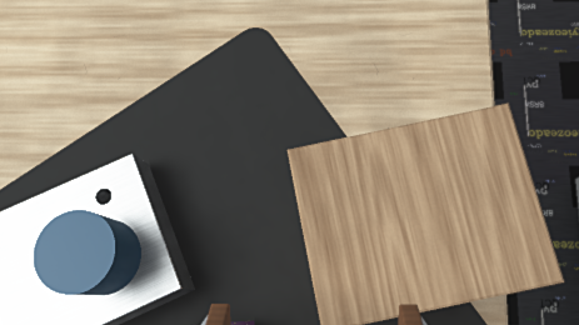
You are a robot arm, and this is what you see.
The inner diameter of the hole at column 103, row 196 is 1.1 cm.
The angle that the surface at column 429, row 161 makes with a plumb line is 90°.
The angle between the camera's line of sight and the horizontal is 75°.
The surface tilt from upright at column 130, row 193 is 90°.
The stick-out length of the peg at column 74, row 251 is 3.9 cm.
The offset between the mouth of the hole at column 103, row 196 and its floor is 1.4 cm.
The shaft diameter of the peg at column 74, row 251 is 4.4 cm.
